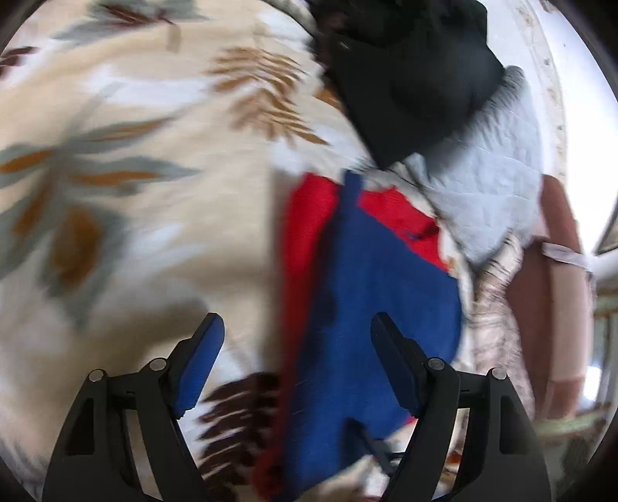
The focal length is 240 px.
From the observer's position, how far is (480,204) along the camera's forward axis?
37.0 cm

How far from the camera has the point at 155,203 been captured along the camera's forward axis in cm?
10.8

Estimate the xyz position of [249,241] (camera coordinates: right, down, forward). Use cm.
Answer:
(-3.0, -0.7, 14.8)

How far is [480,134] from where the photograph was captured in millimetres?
270

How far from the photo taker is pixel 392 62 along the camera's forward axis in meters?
0.204

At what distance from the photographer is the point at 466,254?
528 mm

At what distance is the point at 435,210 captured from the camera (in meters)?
0.405

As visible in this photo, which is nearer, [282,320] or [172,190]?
[172,190]

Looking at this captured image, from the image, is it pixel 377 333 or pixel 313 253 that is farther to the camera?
pixel 313 253

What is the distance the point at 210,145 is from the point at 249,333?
0.122m

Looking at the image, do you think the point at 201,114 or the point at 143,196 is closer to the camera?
the point at 143,196

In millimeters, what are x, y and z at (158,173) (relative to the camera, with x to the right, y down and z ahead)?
(-78, -44, 111)

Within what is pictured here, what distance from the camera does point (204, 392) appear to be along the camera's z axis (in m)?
0.108

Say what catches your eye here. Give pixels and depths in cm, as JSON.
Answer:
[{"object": "pillow", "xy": [487, 200], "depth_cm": 36.5}]

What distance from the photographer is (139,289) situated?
92 mm

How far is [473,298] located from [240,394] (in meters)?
0.665

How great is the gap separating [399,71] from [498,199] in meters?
0.368

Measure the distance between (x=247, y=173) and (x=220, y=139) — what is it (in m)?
0.031
